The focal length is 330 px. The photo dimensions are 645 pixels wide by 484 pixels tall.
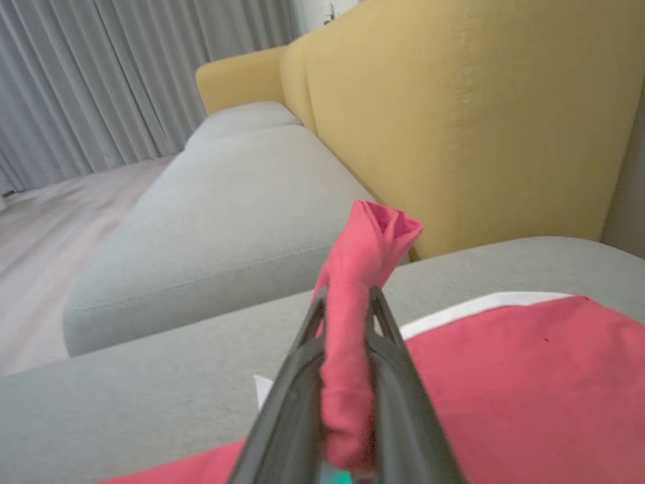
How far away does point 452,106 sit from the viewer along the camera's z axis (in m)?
0.412

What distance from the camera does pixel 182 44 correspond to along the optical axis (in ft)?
10.005

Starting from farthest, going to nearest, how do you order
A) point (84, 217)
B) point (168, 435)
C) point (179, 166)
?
point (84, 217), point (179, 166), point (168, 435)

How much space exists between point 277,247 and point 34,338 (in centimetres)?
103.4

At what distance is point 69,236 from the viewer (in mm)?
1835

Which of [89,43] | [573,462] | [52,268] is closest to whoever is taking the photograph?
[573,462]

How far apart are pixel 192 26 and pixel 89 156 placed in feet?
4.950

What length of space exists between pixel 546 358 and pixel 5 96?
4.169m

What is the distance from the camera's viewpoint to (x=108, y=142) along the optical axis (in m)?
3.245

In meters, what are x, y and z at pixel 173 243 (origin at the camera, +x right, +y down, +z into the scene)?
(-0.243, 0.004, 0.559)

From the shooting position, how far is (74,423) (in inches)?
9.69

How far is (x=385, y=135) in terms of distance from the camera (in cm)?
61.3

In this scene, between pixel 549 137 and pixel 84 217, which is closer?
pixel 549 137

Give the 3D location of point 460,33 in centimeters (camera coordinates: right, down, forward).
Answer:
(15.7, -23.7, 38.1)

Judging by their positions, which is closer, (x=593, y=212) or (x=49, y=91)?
(x=593, y=212)

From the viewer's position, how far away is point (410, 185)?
54.6cm

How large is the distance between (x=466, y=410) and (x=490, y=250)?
0.263m

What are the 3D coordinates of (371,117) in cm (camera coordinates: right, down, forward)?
(9.7, -24.5, 67.2)

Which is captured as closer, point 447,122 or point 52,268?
point 447,122

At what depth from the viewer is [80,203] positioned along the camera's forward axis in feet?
7.931

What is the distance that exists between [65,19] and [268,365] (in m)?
3.776

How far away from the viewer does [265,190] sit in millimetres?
688

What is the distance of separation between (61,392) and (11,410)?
43mm
